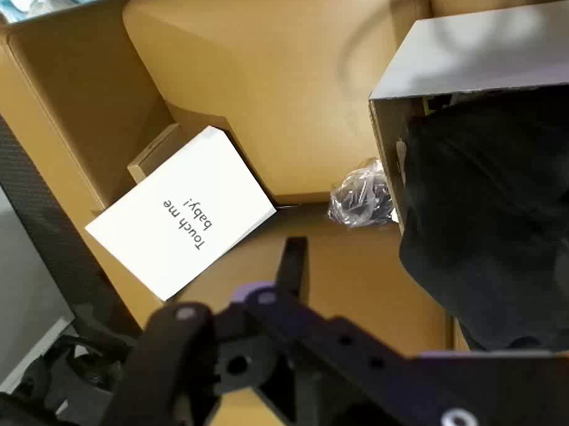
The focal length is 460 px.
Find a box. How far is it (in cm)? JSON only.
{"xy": [546, 45], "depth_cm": 55.9}
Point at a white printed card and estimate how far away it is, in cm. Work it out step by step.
Location: (182, 212)
Opposite edges: (123, 265), (248, 163)
Size in the image = √((248 - 123)² + (265 - 163)²) = 161 px
Actual size ≈ 31.2 cm
Depth = focal length · actual size / size in the image = 460 · 31.2 / 161 = 89.1 cm
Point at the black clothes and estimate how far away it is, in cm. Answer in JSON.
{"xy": [497, 199], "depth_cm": 53.6}
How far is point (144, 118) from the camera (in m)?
0.923
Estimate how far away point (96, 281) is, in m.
2.110
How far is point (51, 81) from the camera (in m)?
0.736
